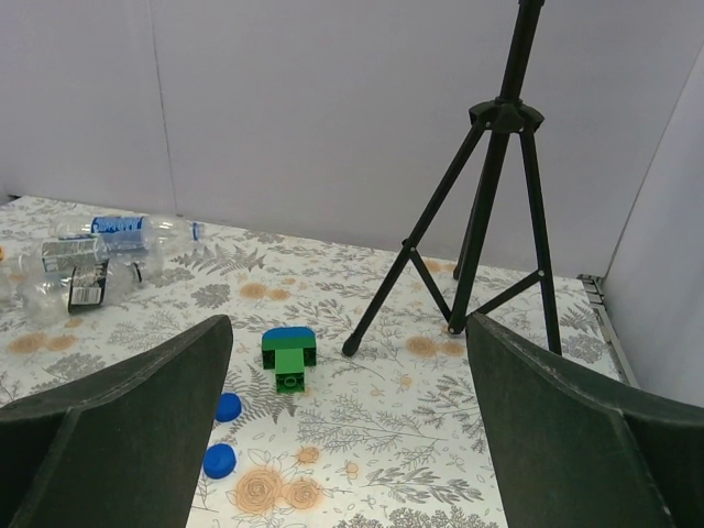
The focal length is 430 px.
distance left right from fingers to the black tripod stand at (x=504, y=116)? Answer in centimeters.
right 14.0
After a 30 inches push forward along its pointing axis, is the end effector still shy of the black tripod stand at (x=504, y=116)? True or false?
false
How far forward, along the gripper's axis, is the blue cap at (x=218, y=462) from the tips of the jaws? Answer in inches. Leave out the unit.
1.5
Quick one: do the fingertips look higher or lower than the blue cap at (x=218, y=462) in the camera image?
higher
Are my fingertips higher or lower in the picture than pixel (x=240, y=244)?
lower
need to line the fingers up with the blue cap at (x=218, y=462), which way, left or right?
left
